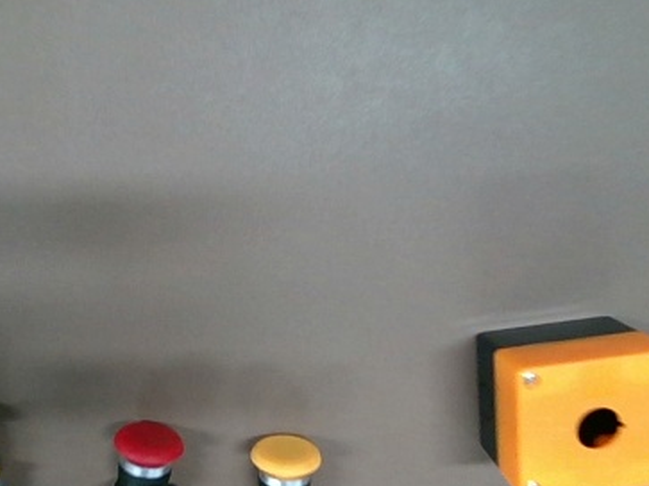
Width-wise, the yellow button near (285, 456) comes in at 0.04 meters.
